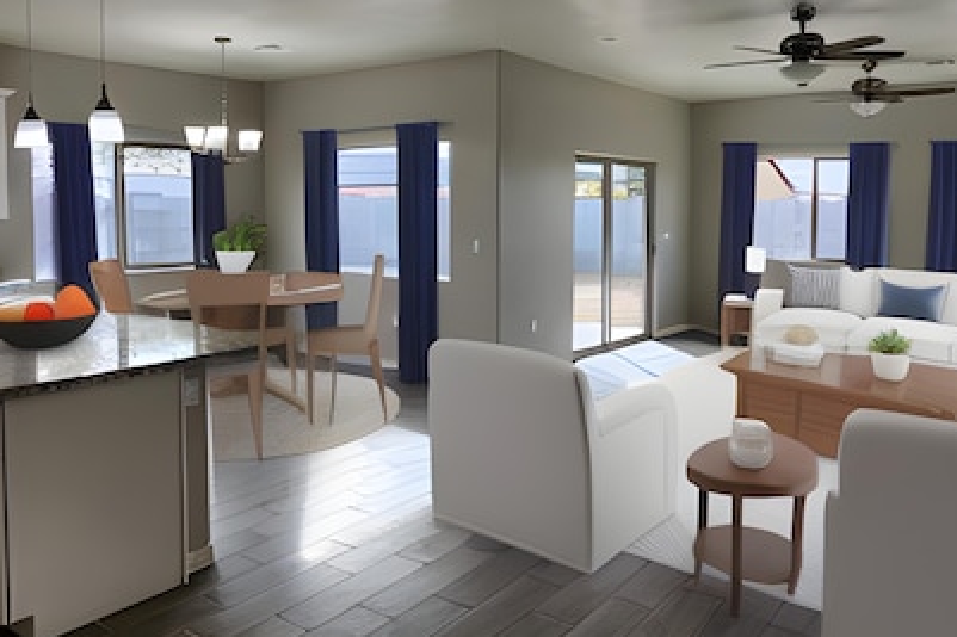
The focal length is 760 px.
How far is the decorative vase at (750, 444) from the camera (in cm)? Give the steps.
Opposite edges: (750, 418), (750, 470)
Actual size ≈ 20.4 cm
Size in pixels = 470 − 418 = 52 px
Distance = focal length × actual size / size in pixels = 760 × 20.4 / 52 = 298.2 cm
